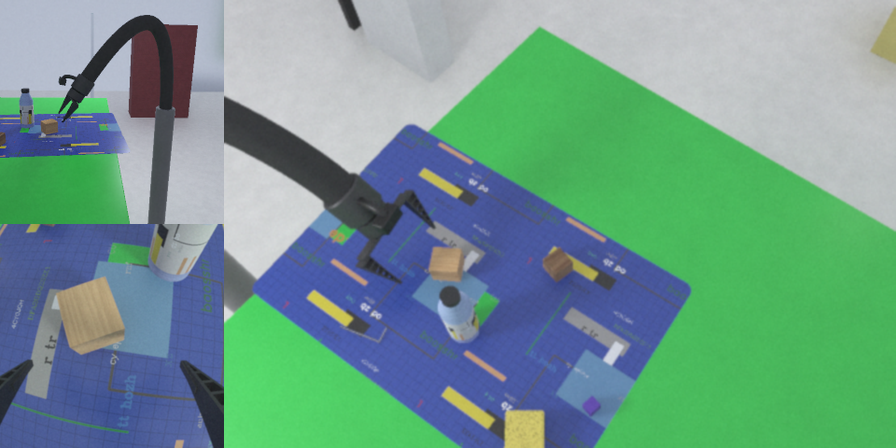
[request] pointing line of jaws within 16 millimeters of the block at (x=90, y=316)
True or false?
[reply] False
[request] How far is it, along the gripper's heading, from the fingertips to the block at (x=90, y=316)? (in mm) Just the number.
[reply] 27
